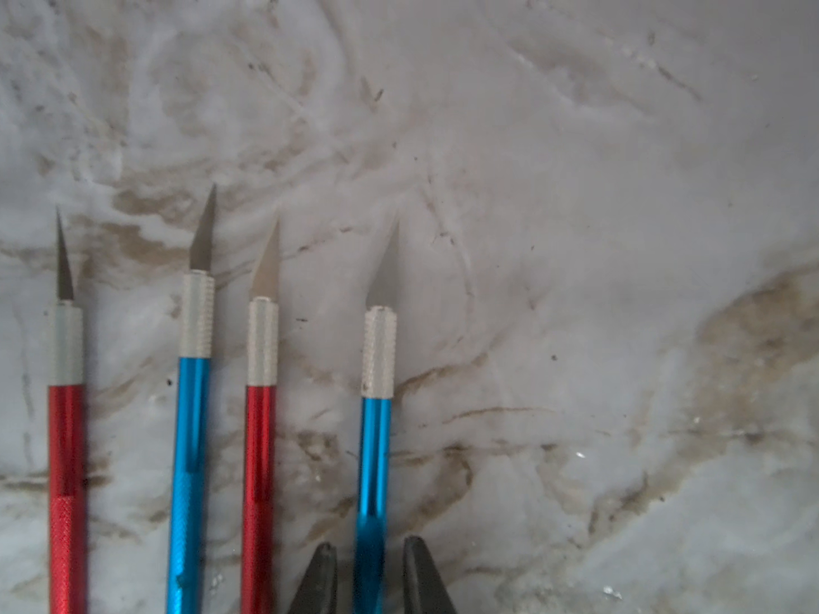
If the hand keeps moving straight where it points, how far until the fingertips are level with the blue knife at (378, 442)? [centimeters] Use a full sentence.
The remaining forward travel before the fingers are even with the blue knife at (378, 442) is 1.2 centimeters.
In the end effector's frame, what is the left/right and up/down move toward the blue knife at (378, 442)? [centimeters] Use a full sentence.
Pointing the fingers straight at the blue knife at (378, 442) calls for a shift of 0.4 centimeters right and 2.6 centimeters up.
